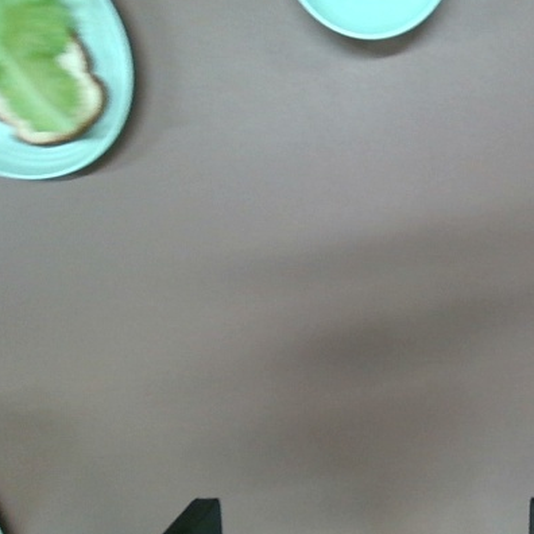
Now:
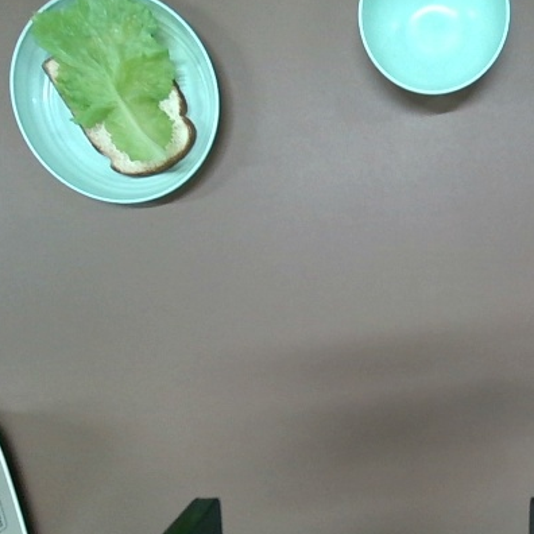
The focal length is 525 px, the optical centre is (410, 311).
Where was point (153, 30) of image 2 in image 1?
out of view
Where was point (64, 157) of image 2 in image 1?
out of view
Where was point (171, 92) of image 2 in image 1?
[70, 44]
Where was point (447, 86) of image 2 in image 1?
[390, 28]
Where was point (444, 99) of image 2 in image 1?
[389, 41]
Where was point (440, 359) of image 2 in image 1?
[403, 323]
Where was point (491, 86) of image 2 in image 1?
[441, 23]
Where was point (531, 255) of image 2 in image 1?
[493, 210]
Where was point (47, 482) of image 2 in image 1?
[7, 472]
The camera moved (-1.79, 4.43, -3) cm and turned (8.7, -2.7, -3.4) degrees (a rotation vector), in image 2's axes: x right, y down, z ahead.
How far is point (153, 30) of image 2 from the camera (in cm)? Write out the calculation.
Match in image 1: out of view, so can't triangulate
Depth by eye ≈ 49.8 cm
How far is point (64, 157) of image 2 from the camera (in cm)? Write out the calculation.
Match in image 1: out of view, so can't triangulate
Depth by eye ≈ 53.2 cm
